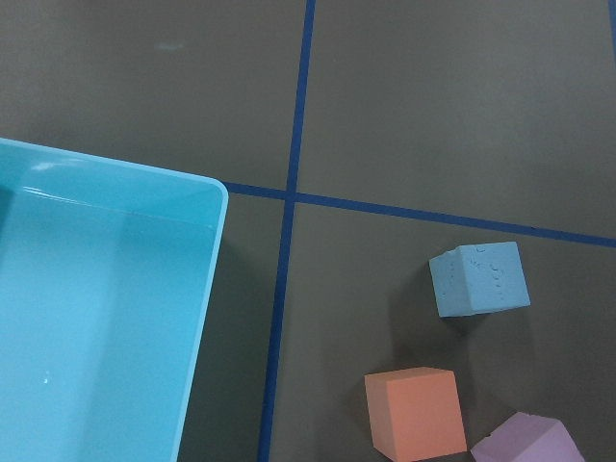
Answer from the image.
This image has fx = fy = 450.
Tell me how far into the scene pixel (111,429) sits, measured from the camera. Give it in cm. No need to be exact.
Approx. 37 centimetres
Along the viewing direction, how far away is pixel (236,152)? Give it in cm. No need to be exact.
Approx. 44 centimetres
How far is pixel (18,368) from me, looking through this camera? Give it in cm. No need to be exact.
Approx. 36 centimetres
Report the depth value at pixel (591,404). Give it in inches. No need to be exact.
Approx. 18 inches
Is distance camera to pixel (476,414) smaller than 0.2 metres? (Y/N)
N
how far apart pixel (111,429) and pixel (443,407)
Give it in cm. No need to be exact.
Approx. 27 centimetres
